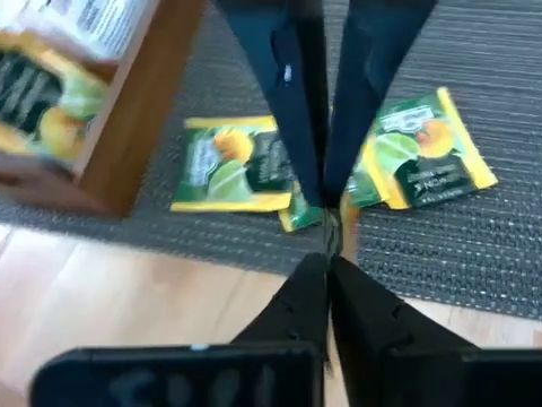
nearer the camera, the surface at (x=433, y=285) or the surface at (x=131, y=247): the surface at (x=433, y=285)
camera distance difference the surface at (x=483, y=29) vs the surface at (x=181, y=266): 0.036 metres
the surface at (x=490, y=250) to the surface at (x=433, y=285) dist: 0.039 metres
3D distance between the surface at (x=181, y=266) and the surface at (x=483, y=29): 0.268 metres
